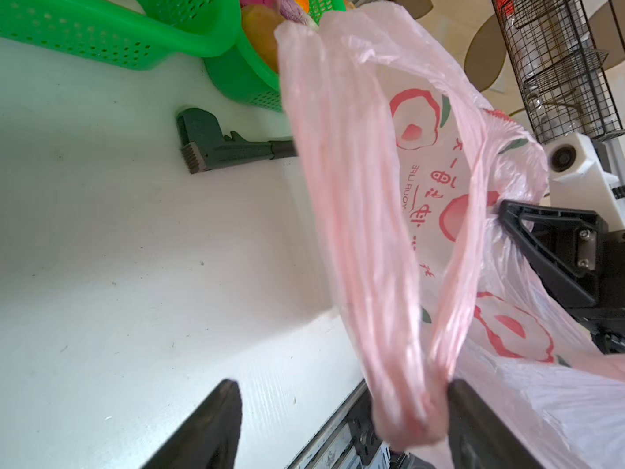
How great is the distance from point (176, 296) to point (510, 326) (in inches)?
10.59

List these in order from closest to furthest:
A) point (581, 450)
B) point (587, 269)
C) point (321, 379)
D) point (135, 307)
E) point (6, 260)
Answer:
point (581, 450), point (587, 269), point (6, 260), point (135, 307), point (321, 379)

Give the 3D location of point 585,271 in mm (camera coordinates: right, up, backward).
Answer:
(182, -23, -177)

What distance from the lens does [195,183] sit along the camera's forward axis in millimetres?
322

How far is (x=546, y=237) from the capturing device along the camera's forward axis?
20.3 cm

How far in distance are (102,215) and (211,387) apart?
16.8 centimetres

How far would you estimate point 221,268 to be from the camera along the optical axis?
32.3cm

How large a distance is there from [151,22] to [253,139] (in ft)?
0.625

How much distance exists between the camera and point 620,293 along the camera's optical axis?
16.1 cm

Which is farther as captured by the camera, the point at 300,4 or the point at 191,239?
the point at 300,4

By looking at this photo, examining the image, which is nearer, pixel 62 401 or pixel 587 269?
pixel 587 269

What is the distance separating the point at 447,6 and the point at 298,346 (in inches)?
28.61

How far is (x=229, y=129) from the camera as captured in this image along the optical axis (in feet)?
1.218

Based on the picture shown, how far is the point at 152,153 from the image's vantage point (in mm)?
298

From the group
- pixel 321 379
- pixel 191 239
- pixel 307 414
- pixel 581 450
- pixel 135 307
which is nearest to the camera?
pixel 581 450

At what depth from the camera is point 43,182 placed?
236mm

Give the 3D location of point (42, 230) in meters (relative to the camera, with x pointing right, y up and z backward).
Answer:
(-0.188, 0.003, -0.231)

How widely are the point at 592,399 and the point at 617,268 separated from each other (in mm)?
90

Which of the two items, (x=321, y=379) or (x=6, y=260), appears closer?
(x=6, y=260)

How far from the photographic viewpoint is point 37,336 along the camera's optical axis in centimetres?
21.7

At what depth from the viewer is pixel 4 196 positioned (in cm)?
22.1

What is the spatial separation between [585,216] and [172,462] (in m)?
0.260

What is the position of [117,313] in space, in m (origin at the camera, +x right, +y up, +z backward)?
(-0.150, -0.057, -0.250)
